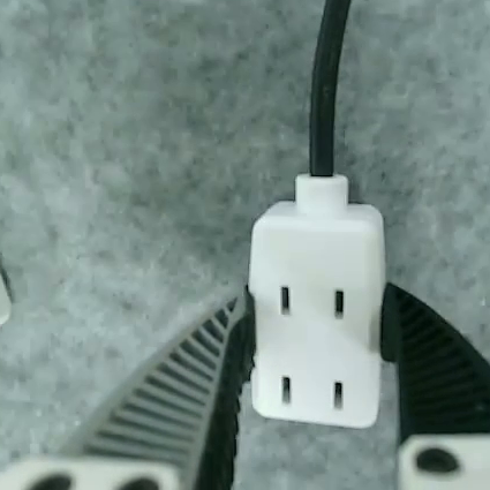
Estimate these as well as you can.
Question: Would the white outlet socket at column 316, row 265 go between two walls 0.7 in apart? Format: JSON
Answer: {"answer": false}

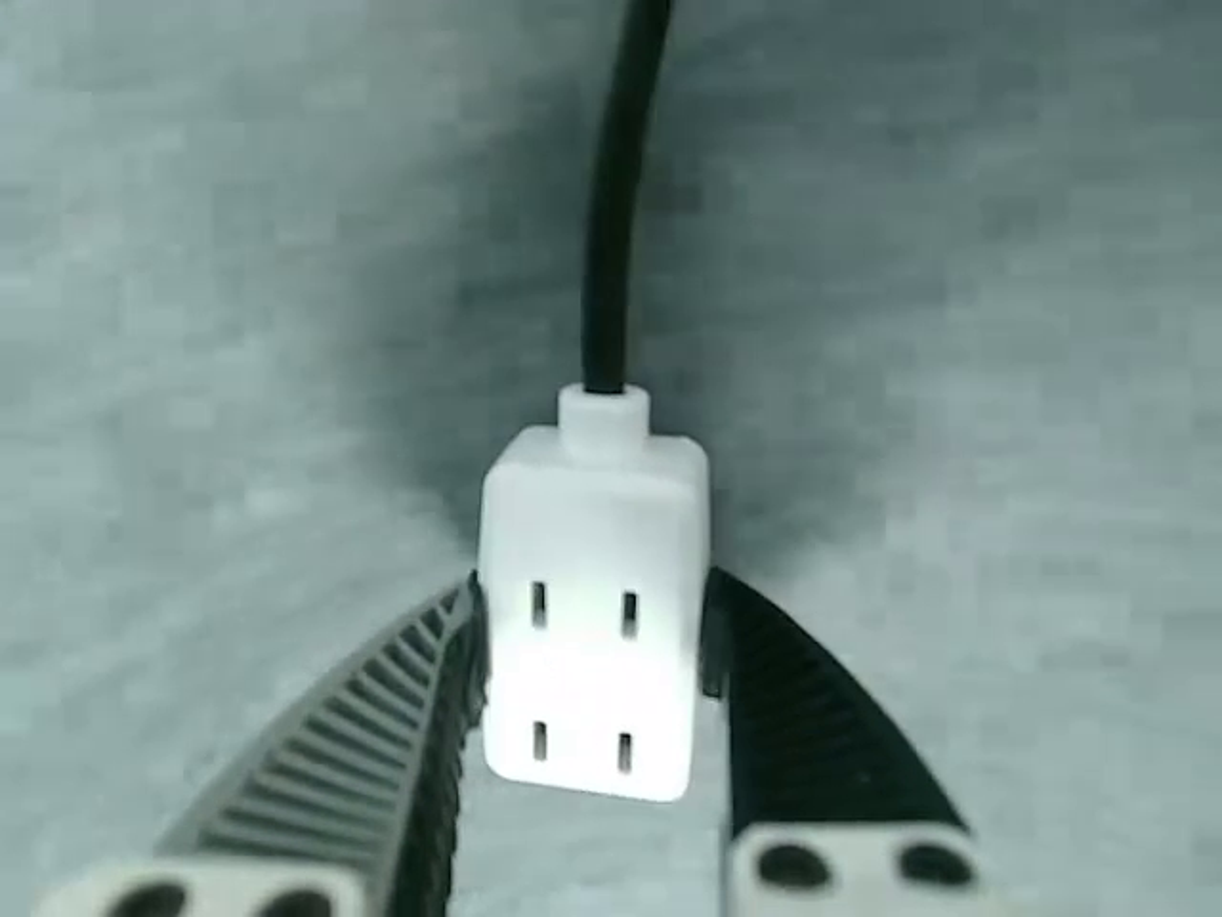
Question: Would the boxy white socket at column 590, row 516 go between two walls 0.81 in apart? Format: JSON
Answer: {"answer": false}

